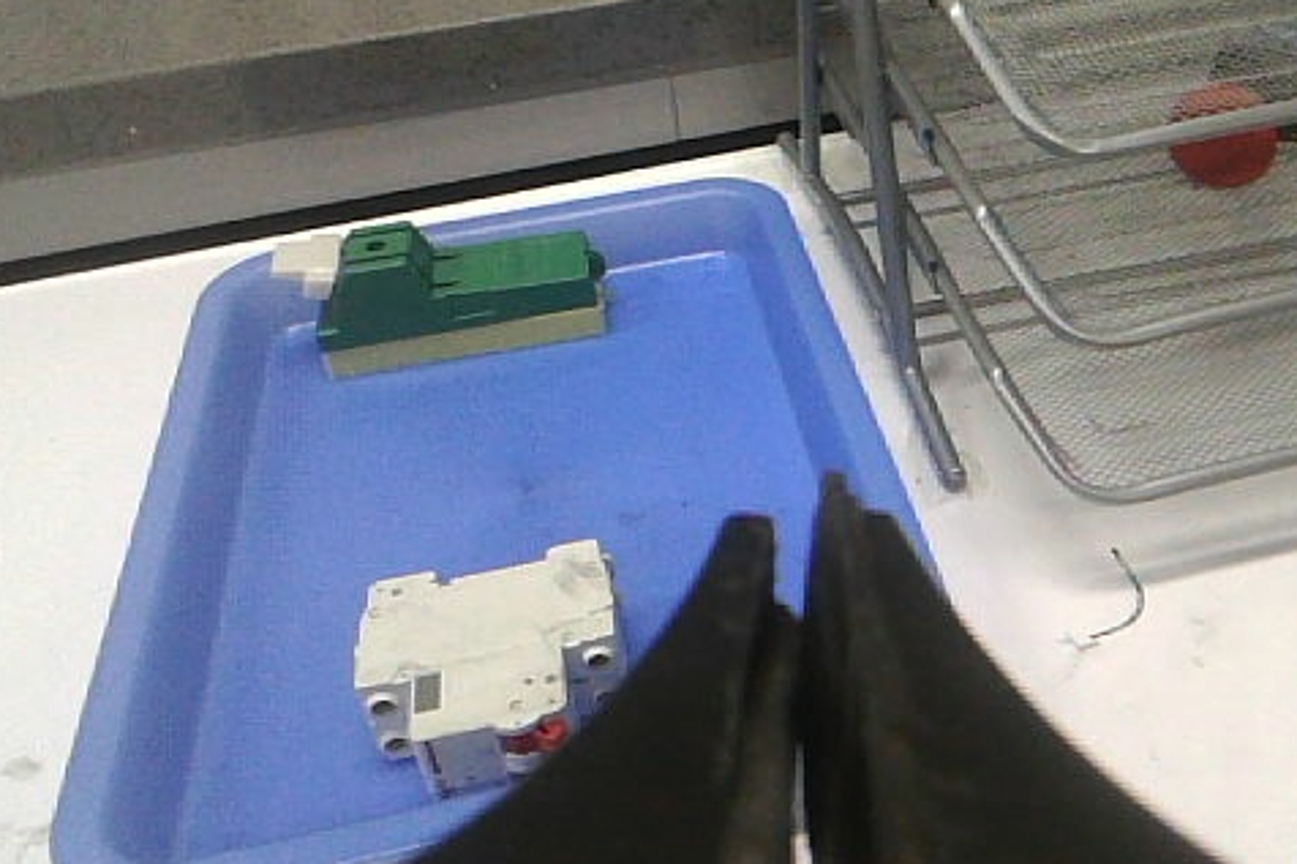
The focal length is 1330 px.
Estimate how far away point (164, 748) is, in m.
0.406
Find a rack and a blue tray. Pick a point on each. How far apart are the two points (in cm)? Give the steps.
Rack: pixel (1262, 23), depth ~ 43.9 cm
Blue tray: pixel (227, 772), depth ~ 41.1 cm
Offset across the image ~ 40.2 cm
Depth offset = 43.9 - 41.1 = 2.8 cm
Straight-line distance = sqrt(offset across the image**2 + depth offset**2) = sqrt(40.2**2 + 2.8**2) = 40.3 cm
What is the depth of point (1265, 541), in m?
0.463
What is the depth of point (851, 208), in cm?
65.0
